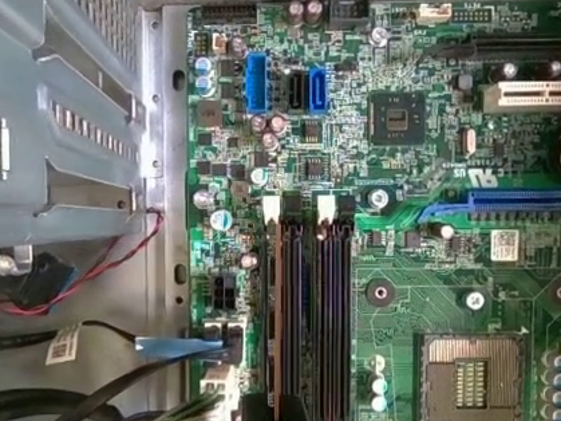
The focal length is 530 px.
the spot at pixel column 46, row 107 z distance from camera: 12.0 centimetres
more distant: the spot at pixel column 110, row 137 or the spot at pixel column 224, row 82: The spot at pixel column 224, row 82
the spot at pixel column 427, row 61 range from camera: 22.7 centimetres
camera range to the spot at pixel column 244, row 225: 22.2 centimetres
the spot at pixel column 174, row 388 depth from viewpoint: 22.8 centimetres
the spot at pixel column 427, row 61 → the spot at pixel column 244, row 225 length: 10.1 centimetres
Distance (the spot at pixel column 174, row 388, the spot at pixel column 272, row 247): 7.8 centimetres
